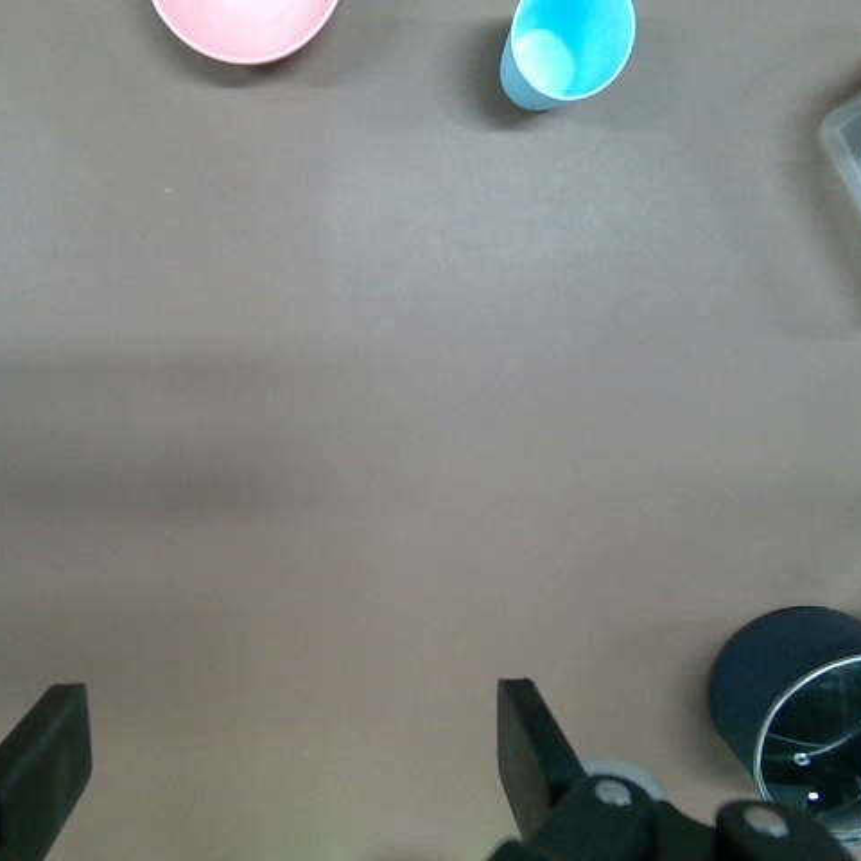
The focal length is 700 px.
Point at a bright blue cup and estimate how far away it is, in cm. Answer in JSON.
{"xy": [565, 45], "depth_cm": 49.1}
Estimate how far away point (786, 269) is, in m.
0.529
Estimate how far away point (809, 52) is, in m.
0.492
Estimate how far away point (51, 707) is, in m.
0.134
